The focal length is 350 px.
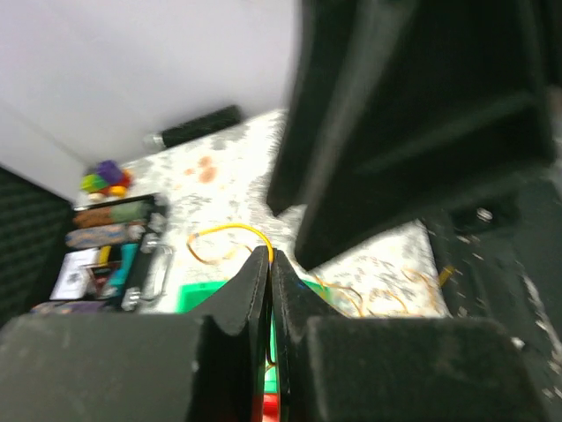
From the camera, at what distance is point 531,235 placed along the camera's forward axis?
1.262 ft

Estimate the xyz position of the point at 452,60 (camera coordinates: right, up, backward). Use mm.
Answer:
(46, 41, -94)

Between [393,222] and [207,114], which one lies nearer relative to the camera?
[393,222]

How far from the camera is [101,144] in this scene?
0.797m

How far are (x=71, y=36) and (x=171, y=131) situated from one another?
24.0 cm

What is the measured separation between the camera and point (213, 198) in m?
0.612

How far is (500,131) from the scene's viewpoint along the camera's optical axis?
0.322 ft

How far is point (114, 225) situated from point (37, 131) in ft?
1.129

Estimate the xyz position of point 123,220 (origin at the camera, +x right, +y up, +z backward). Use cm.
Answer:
(-28.6, -1.7, -61.9)

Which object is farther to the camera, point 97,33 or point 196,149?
point 196,149

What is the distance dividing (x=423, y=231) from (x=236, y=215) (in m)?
0.286

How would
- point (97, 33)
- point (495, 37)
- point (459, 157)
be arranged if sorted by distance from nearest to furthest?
point (495, 37) → point (459, 157) → point (97, 33)

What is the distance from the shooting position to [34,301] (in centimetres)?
59.0

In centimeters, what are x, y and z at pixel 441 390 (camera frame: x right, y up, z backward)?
(1.4, -1.5, -2.9)

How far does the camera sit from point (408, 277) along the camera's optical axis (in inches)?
16.16

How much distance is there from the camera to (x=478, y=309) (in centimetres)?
36.8

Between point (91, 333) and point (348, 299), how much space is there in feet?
1.364

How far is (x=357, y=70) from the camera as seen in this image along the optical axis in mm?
92

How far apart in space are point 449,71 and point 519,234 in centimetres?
37.4

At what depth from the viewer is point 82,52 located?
61.6cm

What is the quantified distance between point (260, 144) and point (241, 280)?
559 millimetres

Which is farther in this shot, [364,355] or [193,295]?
[193,295]

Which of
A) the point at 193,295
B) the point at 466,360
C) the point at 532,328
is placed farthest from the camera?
the point at 193,295
